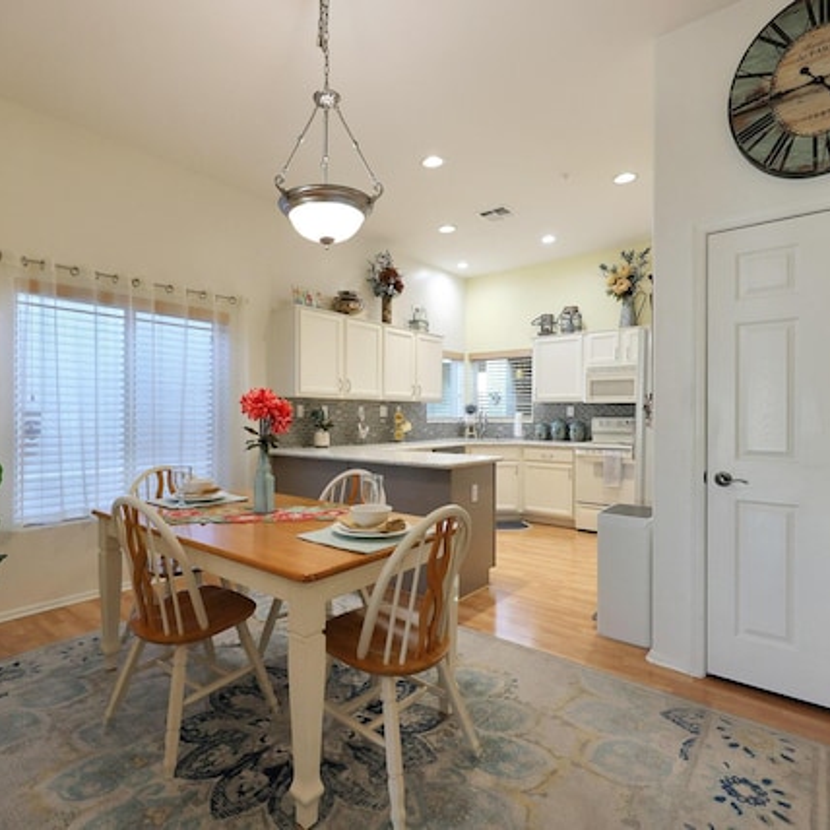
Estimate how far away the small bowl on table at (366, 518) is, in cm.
187.8
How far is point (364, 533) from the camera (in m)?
1.848
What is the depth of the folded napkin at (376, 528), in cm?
191.9
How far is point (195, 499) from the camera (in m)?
2.562
